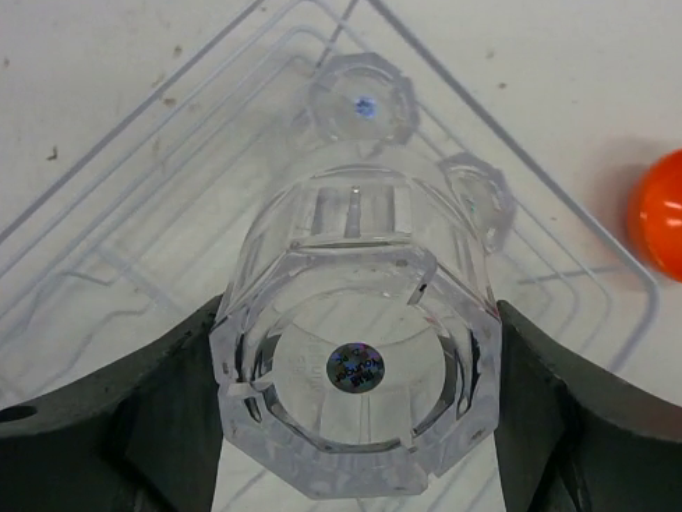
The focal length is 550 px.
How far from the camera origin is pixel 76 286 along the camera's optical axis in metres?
0.374

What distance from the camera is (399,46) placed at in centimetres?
42.4

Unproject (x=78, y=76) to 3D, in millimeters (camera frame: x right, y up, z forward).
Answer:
(-176, 122, 378)

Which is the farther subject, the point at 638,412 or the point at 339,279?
the point at 339,279

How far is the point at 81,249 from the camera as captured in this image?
376 millimetres

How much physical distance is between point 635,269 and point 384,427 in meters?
0.418

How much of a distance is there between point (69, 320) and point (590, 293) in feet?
1.310

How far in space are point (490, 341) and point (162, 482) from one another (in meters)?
0.069

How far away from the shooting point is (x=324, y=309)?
0.116 m

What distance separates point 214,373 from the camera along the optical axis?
0.391ft

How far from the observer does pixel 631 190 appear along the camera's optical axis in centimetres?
46.2

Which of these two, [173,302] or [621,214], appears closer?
[173,302]

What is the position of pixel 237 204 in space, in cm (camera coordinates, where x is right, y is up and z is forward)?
(-7.3, 3.7, 39.6)

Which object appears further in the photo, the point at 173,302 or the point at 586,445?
the point at 173,302

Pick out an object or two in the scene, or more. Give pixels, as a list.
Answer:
- glass [354,253]

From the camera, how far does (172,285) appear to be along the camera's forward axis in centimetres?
38.6

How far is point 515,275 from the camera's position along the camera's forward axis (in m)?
0.436

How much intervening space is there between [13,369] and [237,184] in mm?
185
